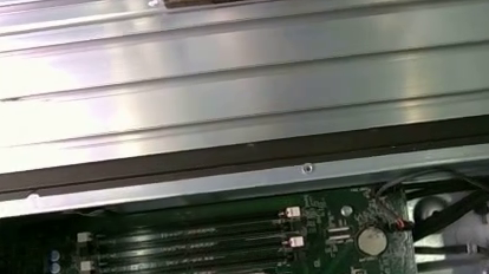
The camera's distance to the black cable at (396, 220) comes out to 333 millimeters.
